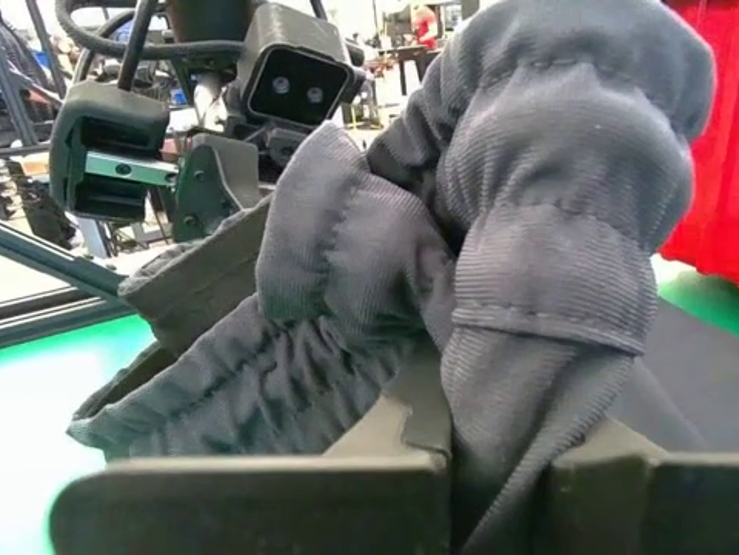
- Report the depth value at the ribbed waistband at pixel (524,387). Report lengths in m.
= 0.066
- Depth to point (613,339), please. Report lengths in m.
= 0.066
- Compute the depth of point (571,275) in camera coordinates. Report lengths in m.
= 0.068
